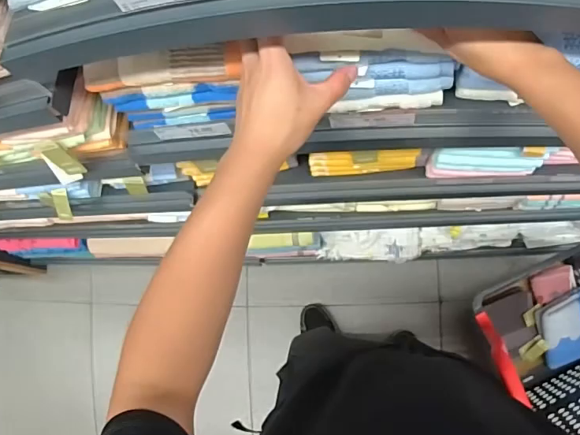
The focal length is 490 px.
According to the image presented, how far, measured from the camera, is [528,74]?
35.5 cm

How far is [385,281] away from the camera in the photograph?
1.641 metres

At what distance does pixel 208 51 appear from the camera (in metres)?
0.474

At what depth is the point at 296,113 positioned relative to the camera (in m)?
0.404

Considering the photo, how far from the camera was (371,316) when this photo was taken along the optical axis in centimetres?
157.0

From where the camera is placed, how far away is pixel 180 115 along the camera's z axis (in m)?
0.602

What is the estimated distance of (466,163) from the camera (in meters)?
0.740

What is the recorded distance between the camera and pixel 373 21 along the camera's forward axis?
449 millimetres

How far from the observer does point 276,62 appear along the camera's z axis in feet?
1.313
